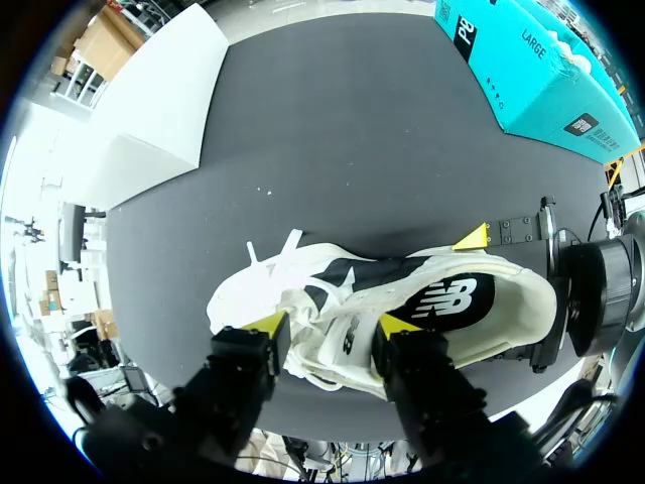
Seen from the camera, the spot at (x=431, y=155) lies at a depth of 19.2 centimeters.
Relative to the camera, the spot at (x=211, y=120) is deeper than the spot at (x=426, y=149) by 5.5 centimeters.
Looking through the camera, the spot at (x=242, y=228) is about 22.6 centimeters away.
The spot at (x=469, y=379) lies at roughly 17.0 centimeters from the camera.
From the viewpoint of this photo, the spot at (x=194, y=218) is 24.1 centimeters away.
The distance separating the spot at (x=194, y=218) and the spot at (x=226, y=266) is roughly 8.4 centimeters.
